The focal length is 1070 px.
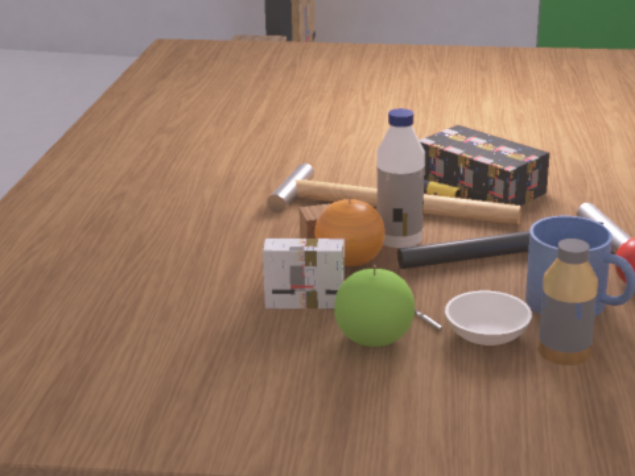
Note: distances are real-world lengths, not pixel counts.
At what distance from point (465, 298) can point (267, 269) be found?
8.45 inches

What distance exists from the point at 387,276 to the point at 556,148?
0.61 meters

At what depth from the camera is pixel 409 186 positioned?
1.27 meters

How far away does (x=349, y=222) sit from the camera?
3.993 ft

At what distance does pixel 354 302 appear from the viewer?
106.4cm

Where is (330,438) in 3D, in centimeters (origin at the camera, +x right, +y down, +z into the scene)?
(1.2, 18.0, 96.6)

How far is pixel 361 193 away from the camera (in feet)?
4.59

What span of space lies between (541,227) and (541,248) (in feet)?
0.19

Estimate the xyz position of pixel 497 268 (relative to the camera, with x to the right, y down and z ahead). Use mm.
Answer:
(211, 36, 1248)

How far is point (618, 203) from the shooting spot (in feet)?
4.60

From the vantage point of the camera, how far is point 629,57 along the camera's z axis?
1997mm

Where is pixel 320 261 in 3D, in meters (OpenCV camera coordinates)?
(0.003, 0.025, 1.147)

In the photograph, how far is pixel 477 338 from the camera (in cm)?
107.3

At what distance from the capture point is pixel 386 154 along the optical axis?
125.8 cm

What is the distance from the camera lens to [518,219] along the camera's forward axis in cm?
133.9

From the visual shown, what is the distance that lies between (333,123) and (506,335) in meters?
0.71

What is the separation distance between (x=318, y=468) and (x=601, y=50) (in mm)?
1360

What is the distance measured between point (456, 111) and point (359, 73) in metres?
0.26
